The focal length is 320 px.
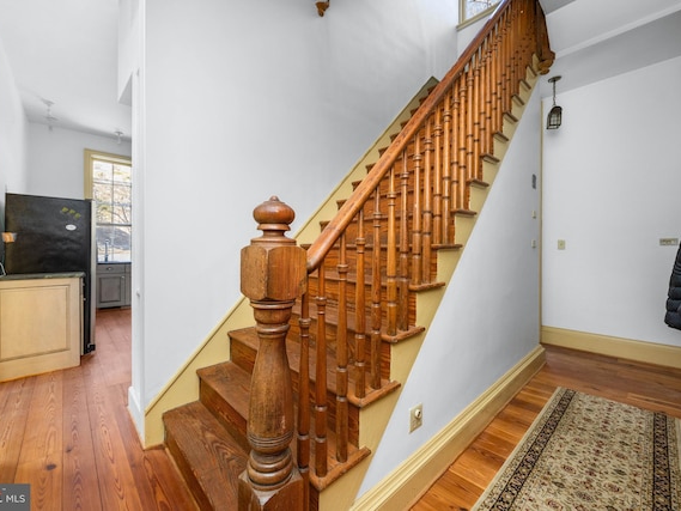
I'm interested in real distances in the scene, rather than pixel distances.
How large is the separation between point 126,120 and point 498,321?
566cm

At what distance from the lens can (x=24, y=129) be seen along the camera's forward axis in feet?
14.3

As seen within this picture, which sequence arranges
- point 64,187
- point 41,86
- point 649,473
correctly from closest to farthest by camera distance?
1. point 649,473
2. point 41,86
3. point 64,187

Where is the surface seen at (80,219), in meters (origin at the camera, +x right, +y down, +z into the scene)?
(-2.57, -0.36, 3.05)

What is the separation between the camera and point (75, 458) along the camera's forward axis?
5.00 ft

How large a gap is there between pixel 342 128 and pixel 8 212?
3.03m

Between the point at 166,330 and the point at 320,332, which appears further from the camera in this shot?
the point at 166,330

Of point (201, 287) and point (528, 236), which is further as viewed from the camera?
point (528, 236)

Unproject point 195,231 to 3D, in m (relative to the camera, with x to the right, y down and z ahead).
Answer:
(-0.86, -0.14, 1.84)

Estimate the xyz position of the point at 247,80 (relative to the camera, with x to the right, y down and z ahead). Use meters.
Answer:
(-0.61, -1.14, 2.05)

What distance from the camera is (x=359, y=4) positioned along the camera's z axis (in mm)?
2810

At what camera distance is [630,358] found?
307 centimetres

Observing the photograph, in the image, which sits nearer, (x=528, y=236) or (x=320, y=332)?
(x=320, y=332)

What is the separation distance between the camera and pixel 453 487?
1.46m

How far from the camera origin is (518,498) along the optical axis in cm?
140

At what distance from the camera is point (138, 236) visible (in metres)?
1.76

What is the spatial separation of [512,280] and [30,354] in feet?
12.7

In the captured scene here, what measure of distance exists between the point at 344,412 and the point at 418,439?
1.79 feet

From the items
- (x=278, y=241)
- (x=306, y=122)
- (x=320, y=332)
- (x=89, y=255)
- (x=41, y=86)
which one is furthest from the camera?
(x=41, y=86)

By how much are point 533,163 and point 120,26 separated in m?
3.26

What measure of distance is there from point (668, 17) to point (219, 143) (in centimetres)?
329

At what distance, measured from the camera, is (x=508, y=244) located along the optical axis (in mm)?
2210

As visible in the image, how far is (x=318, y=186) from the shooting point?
2529mm
